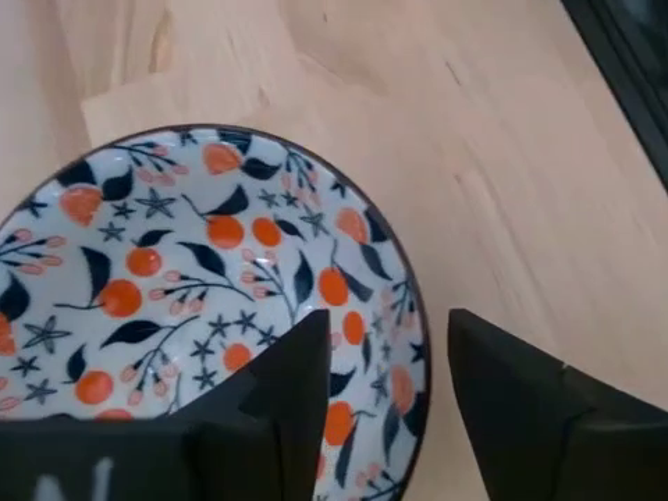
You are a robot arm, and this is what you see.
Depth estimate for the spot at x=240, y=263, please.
155 millimeters
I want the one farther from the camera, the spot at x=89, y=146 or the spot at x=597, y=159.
The spot at x=89, y=146
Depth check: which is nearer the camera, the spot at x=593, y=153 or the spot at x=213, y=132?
The spot at x=213, y=132
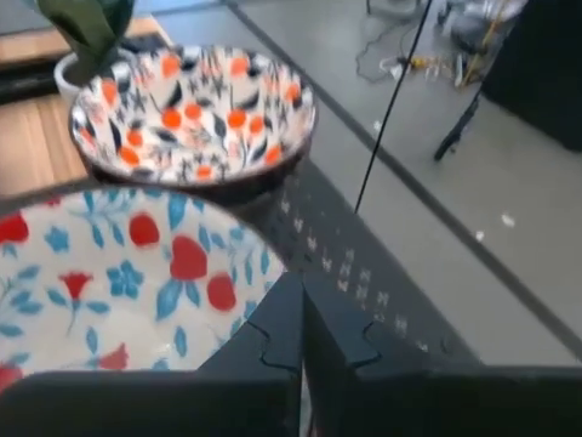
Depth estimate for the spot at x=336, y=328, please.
73 millimeters
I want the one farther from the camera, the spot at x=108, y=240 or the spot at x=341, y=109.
The spot at x=341, y=109
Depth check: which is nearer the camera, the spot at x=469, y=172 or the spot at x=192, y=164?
The spot at x=192, y=164
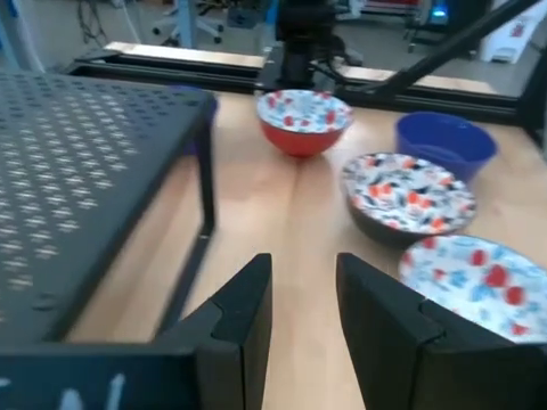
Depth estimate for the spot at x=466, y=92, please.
638 millimeters
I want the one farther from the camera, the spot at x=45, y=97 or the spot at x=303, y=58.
The spot at x=303, y=58
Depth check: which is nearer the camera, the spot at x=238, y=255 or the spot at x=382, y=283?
The spot at x=382, y=283
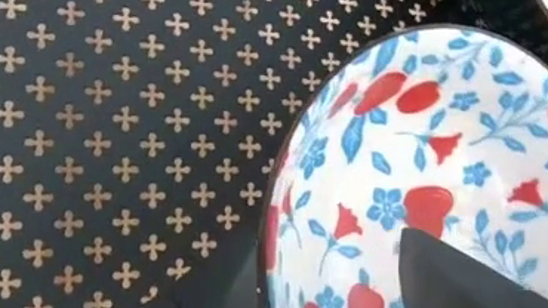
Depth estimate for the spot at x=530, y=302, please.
70 millimeters
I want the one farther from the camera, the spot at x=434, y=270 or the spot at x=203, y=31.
The spot at x=203, y=31
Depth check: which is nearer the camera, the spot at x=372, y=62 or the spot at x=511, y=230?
The spot at x=372, y=62
